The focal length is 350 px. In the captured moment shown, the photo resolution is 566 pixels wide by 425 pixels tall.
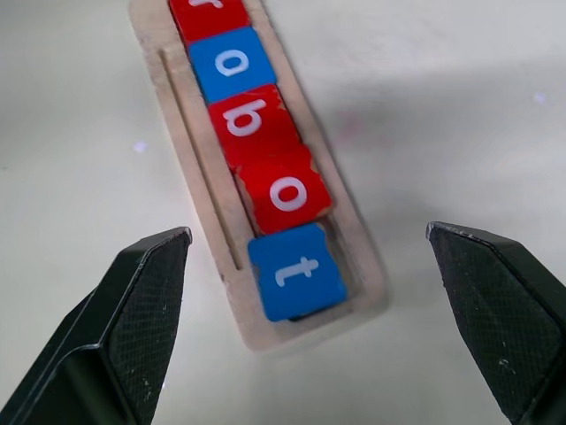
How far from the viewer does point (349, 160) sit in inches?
6.11

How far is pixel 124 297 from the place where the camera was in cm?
6.4

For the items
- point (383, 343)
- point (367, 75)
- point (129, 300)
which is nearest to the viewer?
point (129, 300)

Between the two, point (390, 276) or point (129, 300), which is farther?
point (390, 276)

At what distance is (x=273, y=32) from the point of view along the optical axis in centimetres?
16.8

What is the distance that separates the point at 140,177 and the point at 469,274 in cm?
13.2

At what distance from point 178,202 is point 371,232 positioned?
0.274 ft

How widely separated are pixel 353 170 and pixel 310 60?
0.193ft

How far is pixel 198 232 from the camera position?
0.146 metres

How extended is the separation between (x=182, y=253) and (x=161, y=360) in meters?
0.029

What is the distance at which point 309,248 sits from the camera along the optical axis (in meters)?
0.130

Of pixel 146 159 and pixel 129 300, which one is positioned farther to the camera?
pixel 146 159

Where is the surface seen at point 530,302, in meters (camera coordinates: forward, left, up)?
(0.064, -0.046, -0.016)

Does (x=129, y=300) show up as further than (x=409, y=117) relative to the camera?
No

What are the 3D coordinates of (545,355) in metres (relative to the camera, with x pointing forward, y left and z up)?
(0.060, -0.046, -0.025)

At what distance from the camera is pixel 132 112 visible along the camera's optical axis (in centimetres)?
16.1

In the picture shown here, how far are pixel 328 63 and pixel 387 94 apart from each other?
3.2 cm

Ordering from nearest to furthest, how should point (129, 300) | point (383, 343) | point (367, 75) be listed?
point (129, 300) < point (383, 343) < point (367, 75)

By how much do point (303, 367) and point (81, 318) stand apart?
9.6 centimetres

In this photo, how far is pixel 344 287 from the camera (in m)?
0.127

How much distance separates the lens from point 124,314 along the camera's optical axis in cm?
6.2

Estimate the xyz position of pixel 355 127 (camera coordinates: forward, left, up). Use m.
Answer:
(0.159, -0.035, 0.039)

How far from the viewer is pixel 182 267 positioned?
9.7 centimetres
